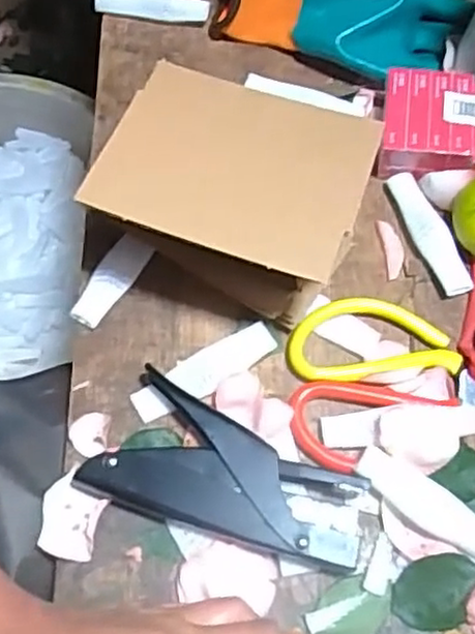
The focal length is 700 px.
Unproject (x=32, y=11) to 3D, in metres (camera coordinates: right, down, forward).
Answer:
(-0.456, -0.682, 1.558)

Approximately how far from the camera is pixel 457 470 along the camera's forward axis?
39.6 cm

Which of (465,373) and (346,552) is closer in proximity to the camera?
(346,552)

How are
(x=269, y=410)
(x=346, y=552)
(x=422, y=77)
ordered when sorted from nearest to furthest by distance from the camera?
(x=346, y=552) < (x=269, y=410) < (x=422, y=77)

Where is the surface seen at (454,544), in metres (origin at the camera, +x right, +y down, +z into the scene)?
(0.116, 0.121, 0.377)

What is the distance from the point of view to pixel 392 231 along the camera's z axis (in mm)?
457

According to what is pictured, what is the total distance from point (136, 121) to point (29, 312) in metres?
0.663

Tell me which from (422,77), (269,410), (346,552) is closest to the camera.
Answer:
(346,552)

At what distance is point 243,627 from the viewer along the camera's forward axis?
13.47 inches

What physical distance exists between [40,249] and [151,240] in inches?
25.27

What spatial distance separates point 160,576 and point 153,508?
0.125 ft

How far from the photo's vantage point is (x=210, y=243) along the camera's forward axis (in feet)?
1.181

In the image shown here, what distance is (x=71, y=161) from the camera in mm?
1106

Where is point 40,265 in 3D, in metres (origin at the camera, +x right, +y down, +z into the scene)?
(-0.282, -0.076, 1.031)

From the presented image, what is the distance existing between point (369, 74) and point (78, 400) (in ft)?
0.979

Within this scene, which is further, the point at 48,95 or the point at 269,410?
the point at 48,95

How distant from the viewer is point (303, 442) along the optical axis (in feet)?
1.336

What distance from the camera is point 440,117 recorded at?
1.482 ft

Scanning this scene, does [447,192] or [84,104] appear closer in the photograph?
[447,192]

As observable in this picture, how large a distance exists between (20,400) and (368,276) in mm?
242

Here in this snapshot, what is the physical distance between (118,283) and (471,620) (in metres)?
0.277

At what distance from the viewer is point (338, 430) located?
40.9cm

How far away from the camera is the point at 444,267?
0.441 m
